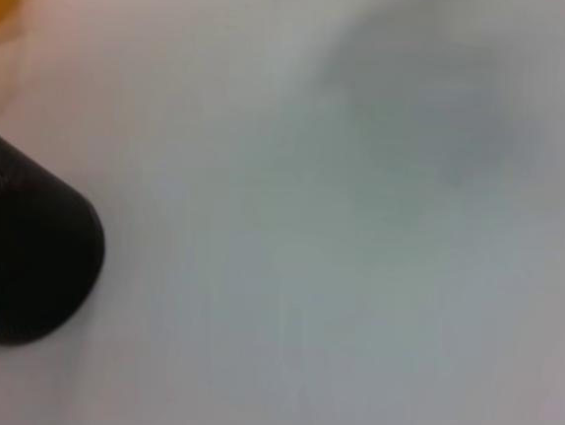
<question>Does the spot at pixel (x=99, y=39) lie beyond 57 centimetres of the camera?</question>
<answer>No</answer>
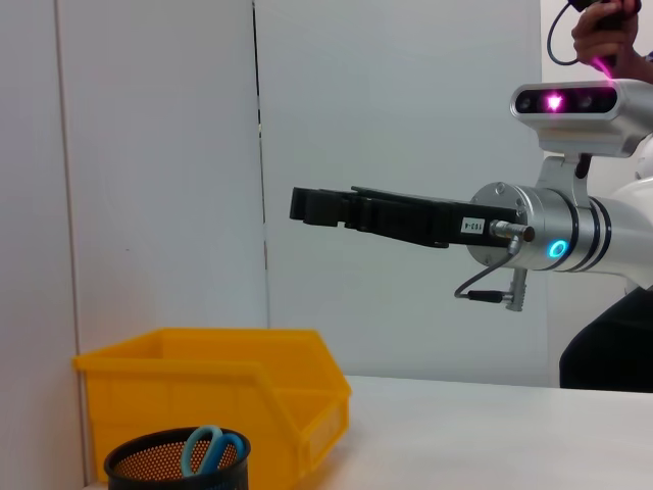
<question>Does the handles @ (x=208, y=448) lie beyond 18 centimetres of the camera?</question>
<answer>Yes</answer>
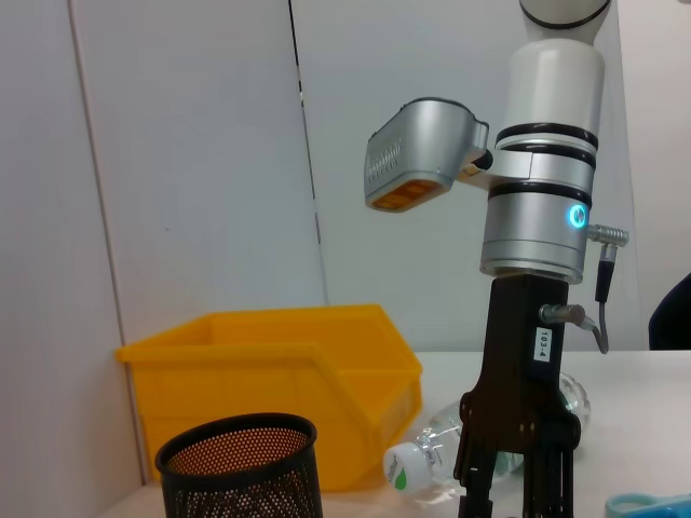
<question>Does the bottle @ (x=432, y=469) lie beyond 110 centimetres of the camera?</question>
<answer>No</answer>
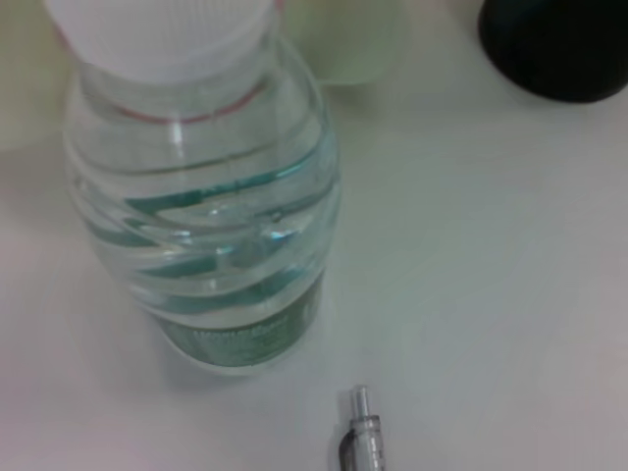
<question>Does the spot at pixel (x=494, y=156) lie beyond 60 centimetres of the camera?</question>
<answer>No</answer>
